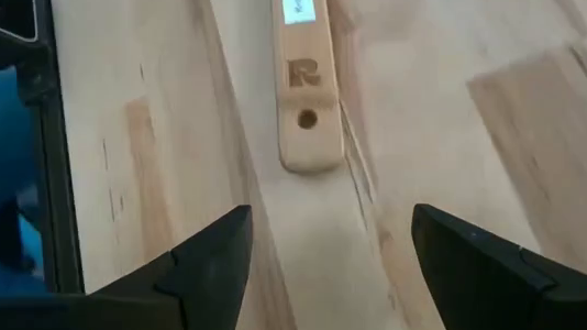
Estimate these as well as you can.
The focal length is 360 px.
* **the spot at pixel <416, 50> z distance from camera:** 14.3 cm
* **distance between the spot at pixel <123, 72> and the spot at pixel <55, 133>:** 5.0 cm
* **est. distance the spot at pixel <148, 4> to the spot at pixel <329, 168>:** 13.6 cm
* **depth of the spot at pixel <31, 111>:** 19.7 cm
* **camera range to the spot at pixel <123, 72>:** 19.0 cm
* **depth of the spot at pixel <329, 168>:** 14.3 cm
